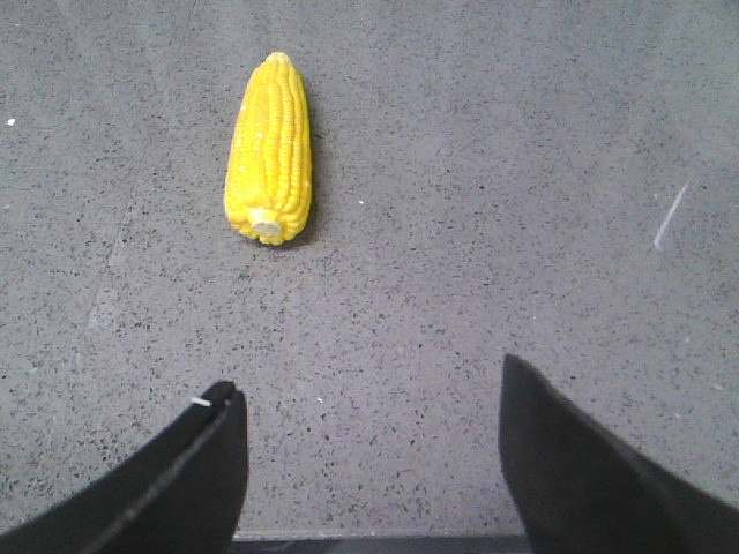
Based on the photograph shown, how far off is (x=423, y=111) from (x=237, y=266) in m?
0.19

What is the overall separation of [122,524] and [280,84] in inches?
14.27

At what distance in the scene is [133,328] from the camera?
32.1 centimetres

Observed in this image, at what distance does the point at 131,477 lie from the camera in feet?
0.26

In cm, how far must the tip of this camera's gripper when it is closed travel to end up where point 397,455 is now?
17.1

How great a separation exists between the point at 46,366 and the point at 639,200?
0.37 m

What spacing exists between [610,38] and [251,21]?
0.32m

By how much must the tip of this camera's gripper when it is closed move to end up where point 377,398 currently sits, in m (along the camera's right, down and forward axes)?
(0.003, 0.038, 0.178)

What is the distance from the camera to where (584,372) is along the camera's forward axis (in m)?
0.30

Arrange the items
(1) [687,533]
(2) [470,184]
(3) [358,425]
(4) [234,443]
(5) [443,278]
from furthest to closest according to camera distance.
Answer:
(2) [470,184] → (5) [443,278] → (3) [358,425] → (4) [234,443] → (1) [687,533]

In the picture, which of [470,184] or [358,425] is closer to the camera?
[358,425]

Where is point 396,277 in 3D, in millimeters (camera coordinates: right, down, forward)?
(19, 8, 342)

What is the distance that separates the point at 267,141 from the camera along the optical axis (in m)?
0.35

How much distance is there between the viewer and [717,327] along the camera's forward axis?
0.32 metres

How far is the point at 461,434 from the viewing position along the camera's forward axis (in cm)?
28.2

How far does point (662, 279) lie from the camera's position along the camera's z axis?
0.34 m

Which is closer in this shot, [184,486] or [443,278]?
[184,486]

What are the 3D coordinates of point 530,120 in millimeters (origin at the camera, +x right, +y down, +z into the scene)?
(124, -108, 430)

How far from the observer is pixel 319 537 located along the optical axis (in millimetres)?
255

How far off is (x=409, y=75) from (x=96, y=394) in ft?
1.08

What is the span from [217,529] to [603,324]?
274 millimetres

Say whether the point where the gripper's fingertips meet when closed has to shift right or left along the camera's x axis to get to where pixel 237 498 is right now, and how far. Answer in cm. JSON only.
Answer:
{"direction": "left", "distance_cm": 2.7}

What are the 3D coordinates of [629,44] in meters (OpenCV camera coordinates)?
(0.226, -0.188, 0.491)

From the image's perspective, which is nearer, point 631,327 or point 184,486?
point 184,486

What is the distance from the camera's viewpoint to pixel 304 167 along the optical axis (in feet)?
1.15

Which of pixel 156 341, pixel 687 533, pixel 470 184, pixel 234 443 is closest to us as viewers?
pixel 687 533

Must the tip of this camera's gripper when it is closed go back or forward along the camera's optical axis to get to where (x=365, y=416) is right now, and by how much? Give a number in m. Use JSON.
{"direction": "forward", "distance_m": 0.172}
